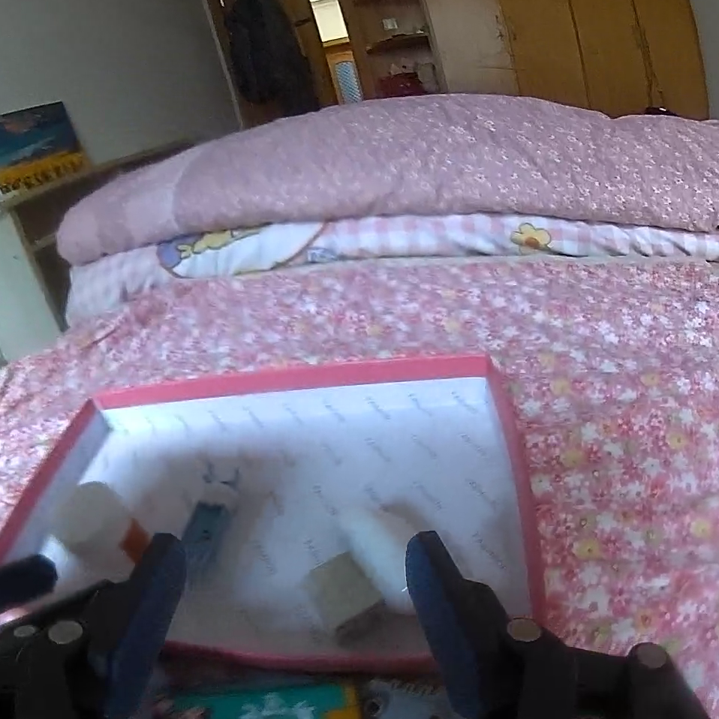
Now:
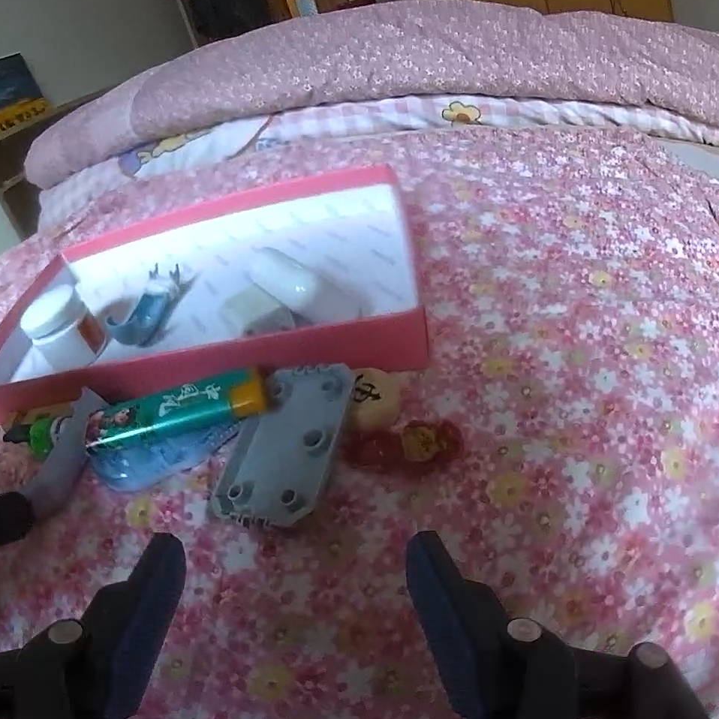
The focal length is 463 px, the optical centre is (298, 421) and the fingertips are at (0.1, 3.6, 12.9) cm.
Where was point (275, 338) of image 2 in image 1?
[378, 659]
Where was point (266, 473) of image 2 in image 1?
out of view
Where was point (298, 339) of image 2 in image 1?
[402, 662]
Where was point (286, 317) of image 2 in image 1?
[385, 611]
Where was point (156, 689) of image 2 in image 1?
out of view
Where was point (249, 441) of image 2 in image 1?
out of view
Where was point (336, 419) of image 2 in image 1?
out of view
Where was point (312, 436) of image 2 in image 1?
out of view
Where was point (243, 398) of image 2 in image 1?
out of view
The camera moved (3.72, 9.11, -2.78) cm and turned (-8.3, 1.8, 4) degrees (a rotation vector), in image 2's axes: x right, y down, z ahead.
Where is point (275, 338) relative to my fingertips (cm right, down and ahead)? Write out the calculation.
In image 1: (378, 659)
Lens distortion: too large to triangulate
Estimated depth: about 18.2 cm
Right of the camera = (x - centre x) * depth / focal length = (275 - 298) * 18.2 / 463 = -0.9 cm
Down from the camera = (y - centre y) * depth / focal length = (338 - 421) * 18.2 / 463 = -3.3 cm
From the fingertips = (right, down, depth) - fingertips = (-0.9, -3.3, 18.2) - (0.1, 3.6, 12.9) = (-1.0, -6.9, 5.3) cm
Is that point where the fingertips would close? no
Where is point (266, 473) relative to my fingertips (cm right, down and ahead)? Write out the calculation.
In image 1: out of view, so can't triangulate
Estimated depth: about 16.3 cm
Right of the camera = (x - centre x) * depth / focal length = (266 - 298) * 16.3 / 463 = -1.1 cm
Down from the camera = (y - centre y) * depth / focal length = (473 - 421) * 16.3 / 463 = 1.8 cm
From the fingertips = (right, down, depth) - fingertips = (-1.1, 1.8, 16.3) - (0.1, 3.6, 12.9) = (-1.2, -1.8, 3.4) cm
Is that point where the fingertips would close? no
